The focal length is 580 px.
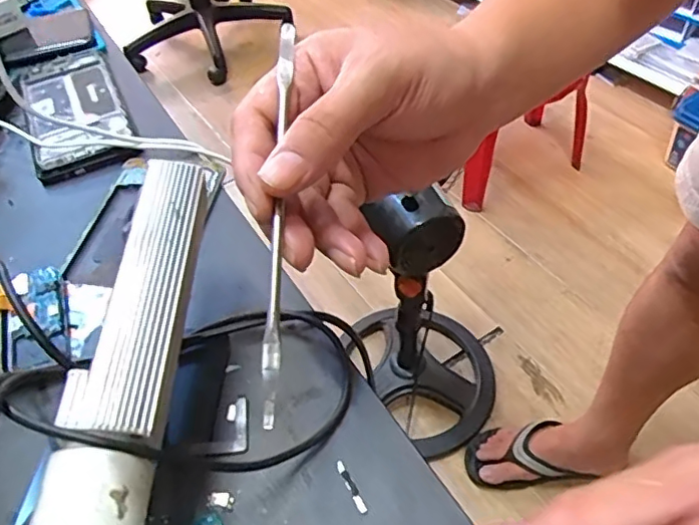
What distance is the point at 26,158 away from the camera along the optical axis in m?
0.421

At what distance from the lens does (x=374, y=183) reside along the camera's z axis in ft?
0.954

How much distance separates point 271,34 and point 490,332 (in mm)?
1400

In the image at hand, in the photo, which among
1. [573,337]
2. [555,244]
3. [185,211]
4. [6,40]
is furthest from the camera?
[555,244]

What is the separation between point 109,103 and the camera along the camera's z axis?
437 millimetres

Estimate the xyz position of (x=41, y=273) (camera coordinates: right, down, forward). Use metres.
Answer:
(-0.171, 0.006, 0.313)

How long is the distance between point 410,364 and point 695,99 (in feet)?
3.080

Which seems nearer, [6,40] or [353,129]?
[353,129]

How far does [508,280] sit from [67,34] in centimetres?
100.3

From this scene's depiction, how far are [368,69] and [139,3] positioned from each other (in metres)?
2.480

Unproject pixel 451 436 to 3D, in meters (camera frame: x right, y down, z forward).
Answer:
(0.182, 0.309, 1.036)

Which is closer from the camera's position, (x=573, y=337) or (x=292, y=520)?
(x=292, y=520)

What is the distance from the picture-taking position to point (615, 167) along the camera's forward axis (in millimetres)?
1456

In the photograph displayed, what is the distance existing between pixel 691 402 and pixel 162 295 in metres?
1.102

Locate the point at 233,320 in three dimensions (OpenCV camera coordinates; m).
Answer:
(-0.060, 0.030, 0.292)

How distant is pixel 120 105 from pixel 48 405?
0.799 ft

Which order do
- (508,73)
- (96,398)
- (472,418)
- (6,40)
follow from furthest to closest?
(472,418) > (6,40) > (508,73) > (96,398)

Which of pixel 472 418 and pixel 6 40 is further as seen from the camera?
pixel 472 418

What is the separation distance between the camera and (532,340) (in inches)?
46.32

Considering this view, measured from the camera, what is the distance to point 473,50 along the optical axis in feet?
0.886

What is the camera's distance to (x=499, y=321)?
1210mm

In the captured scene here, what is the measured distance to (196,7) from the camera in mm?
1943

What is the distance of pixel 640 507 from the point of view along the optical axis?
17.4 cm
